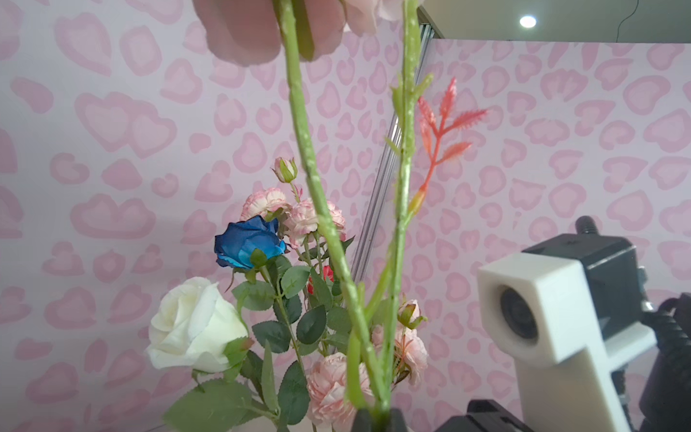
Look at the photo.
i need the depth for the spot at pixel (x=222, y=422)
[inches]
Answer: It's about 9 inches away.
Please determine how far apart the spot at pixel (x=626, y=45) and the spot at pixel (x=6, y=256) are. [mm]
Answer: They're about 1081 millimeters apart.
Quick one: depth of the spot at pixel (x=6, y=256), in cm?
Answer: Roughly 45 centimeters from the viewpoint.
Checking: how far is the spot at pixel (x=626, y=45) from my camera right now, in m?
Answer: Roughly 0.63 meters.
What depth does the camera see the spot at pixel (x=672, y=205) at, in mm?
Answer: I'd say 560 millimeters.
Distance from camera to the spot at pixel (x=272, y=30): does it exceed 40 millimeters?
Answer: yep
